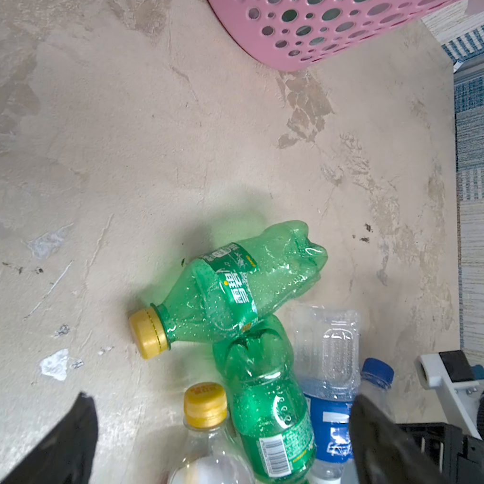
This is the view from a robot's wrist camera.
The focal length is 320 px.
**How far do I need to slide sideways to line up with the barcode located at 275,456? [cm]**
4.0 centimetres to the right.

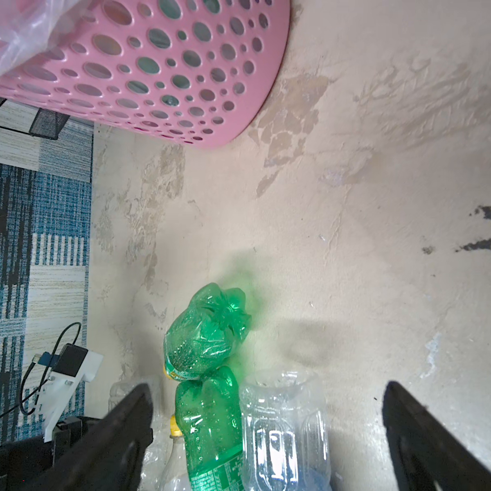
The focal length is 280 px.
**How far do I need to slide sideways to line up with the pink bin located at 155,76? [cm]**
8.1 centimetres to the left.

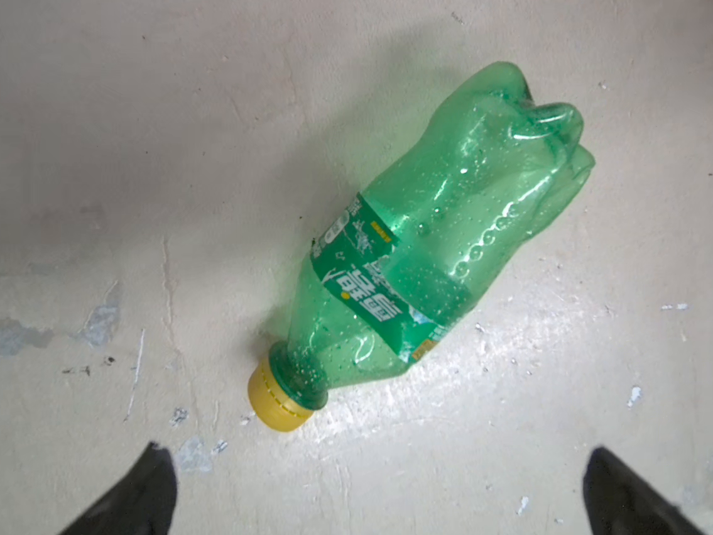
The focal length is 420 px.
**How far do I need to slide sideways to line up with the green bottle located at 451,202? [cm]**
2.6 centimetres to the right.

